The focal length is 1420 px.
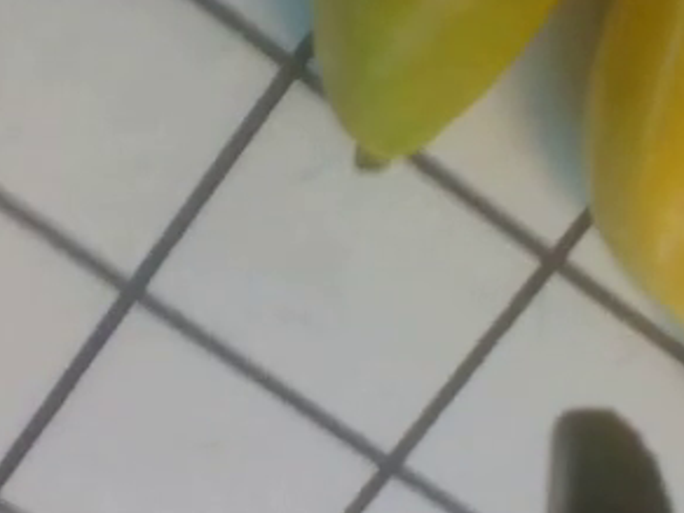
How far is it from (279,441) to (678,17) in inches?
3.47

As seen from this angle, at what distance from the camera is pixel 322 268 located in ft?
0.686

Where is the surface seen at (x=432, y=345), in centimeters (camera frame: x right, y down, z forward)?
(1.4, 1.3, 21.3)

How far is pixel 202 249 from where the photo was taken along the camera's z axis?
207mm

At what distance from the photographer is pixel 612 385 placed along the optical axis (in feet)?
0.709

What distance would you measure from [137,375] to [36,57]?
49 mm

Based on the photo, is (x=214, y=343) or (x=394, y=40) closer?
(x=394, y=40)

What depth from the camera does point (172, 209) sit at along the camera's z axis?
205 mm

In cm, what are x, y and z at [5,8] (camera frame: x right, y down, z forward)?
(-4.6, -3.4, 19.6)

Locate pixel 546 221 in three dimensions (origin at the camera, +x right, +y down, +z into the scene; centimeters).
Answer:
(3.0, -0.5, 20.8)

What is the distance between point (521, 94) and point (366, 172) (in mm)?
25

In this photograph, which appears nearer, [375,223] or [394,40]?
[394,40]

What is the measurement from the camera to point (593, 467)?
105 millimetres

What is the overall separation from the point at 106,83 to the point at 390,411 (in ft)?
0.212

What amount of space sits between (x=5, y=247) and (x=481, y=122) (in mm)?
71

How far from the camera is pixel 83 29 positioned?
198 millimetres

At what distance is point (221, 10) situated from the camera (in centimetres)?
19.8

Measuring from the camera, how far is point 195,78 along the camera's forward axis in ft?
0.657

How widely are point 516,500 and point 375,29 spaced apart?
3.31 inches

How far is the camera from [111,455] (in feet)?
0.709

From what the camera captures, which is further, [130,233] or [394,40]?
[130,233]
